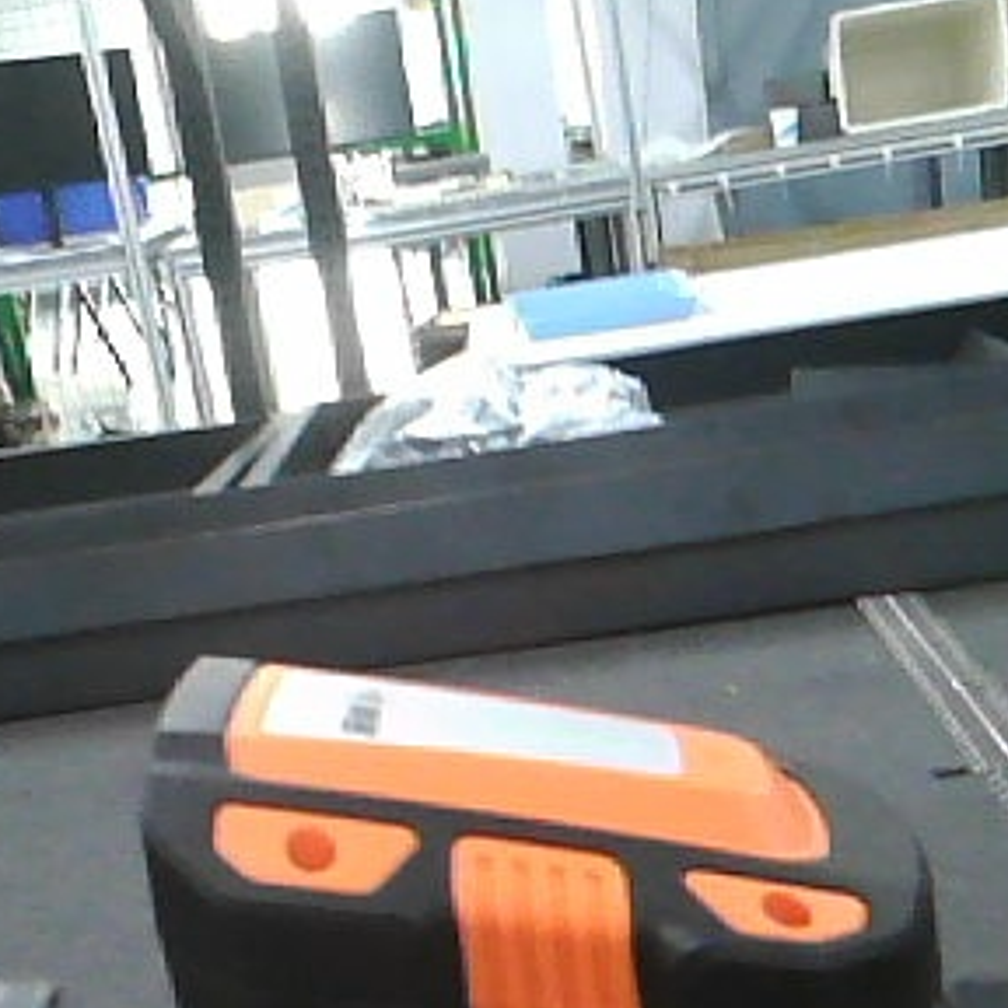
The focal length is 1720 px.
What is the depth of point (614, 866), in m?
0.211
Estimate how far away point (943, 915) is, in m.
0.516
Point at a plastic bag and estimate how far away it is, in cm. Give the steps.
Position in the image: (474, 404)
Edges: (359, 426), (642, 382)
Apparent span = sqrt((642 - 359)^2 + (426 - 382)^2) = 286 px
True span: about 27.0 cm
Distance from the camera = focal length * true span / apparent span = 1720 * 27.0 / 286 = 162.4 cm
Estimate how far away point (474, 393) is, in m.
1.599
